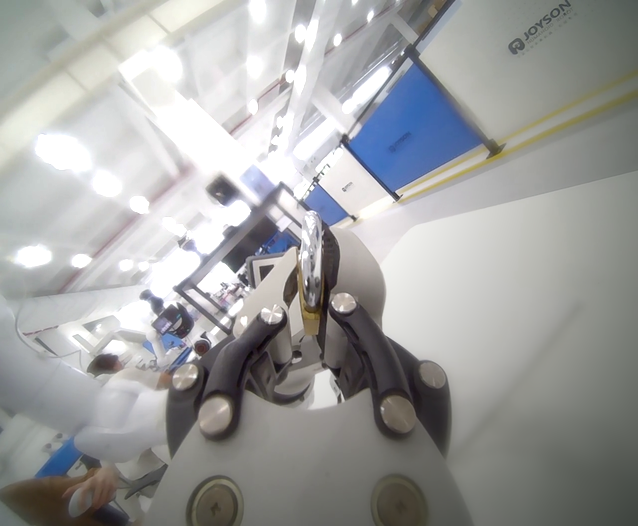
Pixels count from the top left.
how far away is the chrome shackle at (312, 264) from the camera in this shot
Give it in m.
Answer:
About 0.10 m
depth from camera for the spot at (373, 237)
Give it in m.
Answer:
About 3.19 m
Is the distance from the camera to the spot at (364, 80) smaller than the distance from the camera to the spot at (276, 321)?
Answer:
Nope
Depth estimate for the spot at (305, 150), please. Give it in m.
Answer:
About 5.61 m
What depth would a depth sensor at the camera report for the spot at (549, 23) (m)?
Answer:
About 1.18 m
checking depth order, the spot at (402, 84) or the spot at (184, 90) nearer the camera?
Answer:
The spot at (402, 84)
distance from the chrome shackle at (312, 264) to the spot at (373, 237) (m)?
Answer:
About 3.19 m
